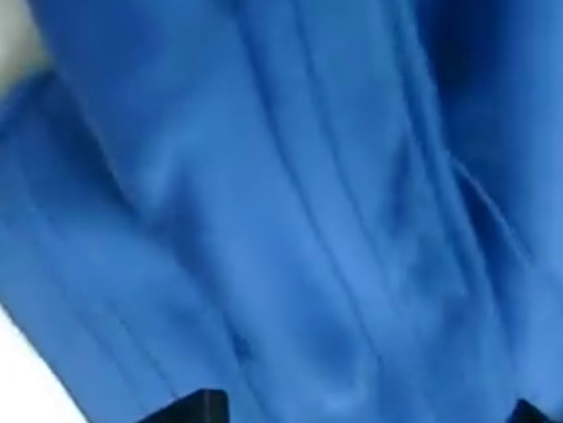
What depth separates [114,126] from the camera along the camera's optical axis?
0.468 ft

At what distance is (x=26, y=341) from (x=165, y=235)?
0.113 ft

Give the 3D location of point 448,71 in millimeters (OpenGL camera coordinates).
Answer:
(27, 22, -145)

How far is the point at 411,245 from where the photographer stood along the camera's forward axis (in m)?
0.153

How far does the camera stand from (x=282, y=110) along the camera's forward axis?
14.6cm

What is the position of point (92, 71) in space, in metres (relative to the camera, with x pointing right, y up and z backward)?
(-0.029, 0.022, -0.140)

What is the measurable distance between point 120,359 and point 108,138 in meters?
0.042

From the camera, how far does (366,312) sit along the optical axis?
15.7cm

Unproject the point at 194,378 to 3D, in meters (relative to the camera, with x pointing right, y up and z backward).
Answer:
(-0.016, -0.031, -0.162)

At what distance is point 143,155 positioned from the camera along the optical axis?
0.473 ft

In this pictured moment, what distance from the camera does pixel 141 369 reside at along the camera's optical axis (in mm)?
161

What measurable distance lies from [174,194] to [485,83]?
0.175ft

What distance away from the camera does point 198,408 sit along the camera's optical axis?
128 mm

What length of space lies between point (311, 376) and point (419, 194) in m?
0.039

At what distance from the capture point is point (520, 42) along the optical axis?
0.460ft

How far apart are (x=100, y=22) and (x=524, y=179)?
2.84 inches

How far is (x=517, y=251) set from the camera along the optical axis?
0.497 feet

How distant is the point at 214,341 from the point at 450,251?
45 mm
